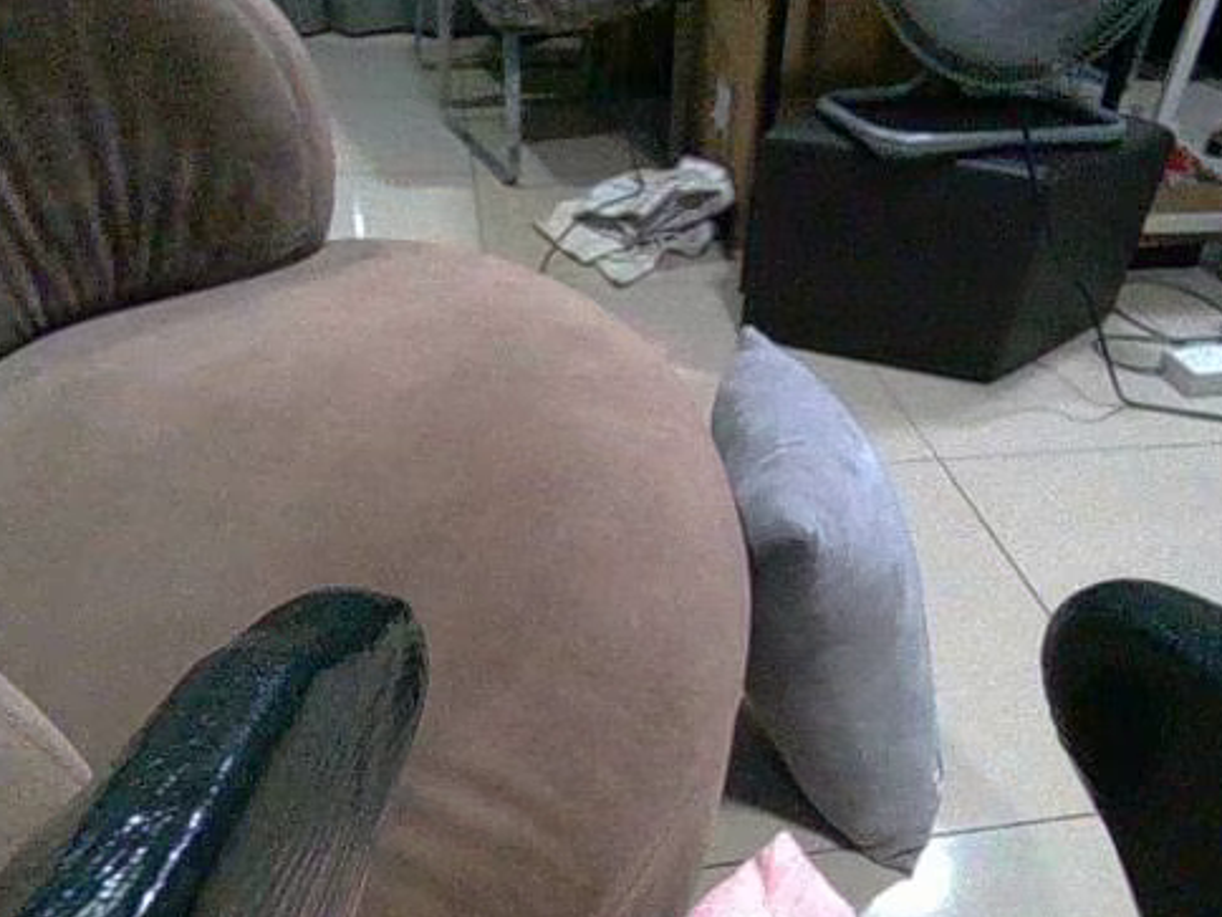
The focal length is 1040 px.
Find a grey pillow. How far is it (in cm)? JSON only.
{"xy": [842, 688], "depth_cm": 75.5}
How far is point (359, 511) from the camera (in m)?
0.556
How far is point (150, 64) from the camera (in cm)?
74.1
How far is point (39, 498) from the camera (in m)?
0.580
